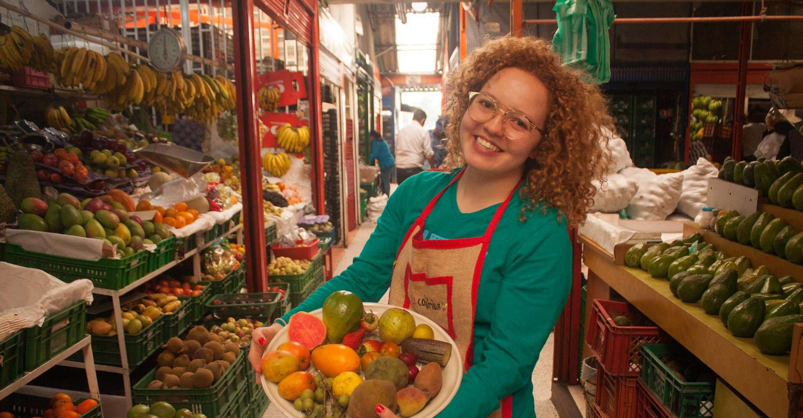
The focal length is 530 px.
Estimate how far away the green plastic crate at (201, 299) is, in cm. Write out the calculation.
Edge pixels: (195, 283), (199, 321)
Physical size ≈ 25.8 cm
Size in pixels = √((199 − 195)² + (321 − 283)²) = 38 px
Depth = focal length × physical size ÷ size in pixels = 530 × 25.8 ÷ 38 = 359.8 cm
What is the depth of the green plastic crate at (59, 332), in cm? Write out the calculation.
Edge pixels: (84, 302), (25, 371)
Physical size ≈ 36.2 cm
Size in pixels = √((84 − 25)² + (371 − 302)²) = 91 px
Depth = focal length × physical size ÷ size in pixels = 530 × 36.2 ÷ 91 = 210.8 cm
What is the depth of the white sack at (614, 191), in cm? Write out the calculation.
Edge pixels: (595, 193), (636, 193)
Physical size ≈ 26.8 cm
Size in pixels = 636 − 595 = 41 px
Depth = focal length × physical size ÷ size in pixels = 530 × 26.8 ÷ 41 = 346.4 cm
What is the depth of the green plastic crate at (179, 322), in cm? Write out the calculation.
Edge pixels: (193, 301), (162, 338)
Physical size ≈ 29.4 cm
Size in pixels = √((193 − 162)² + (338 − 301)²) = 48 px
Depth = focal length × physical size ÷ size in pixels = 530 × 29.4 ÷ 48 = 324.6 cm
